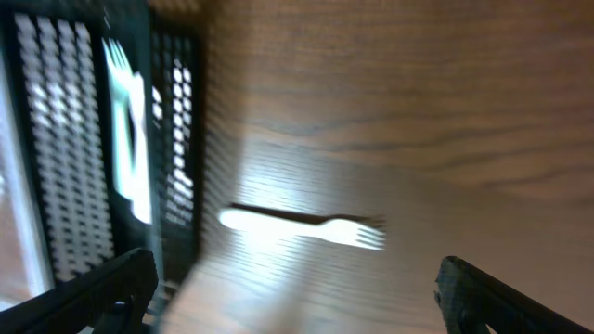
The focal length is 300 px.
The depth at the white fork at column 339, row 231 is 291 millimetres.
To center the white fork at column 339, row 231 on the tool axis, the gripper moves 42 millimetres to the right and 107 millimetres down.
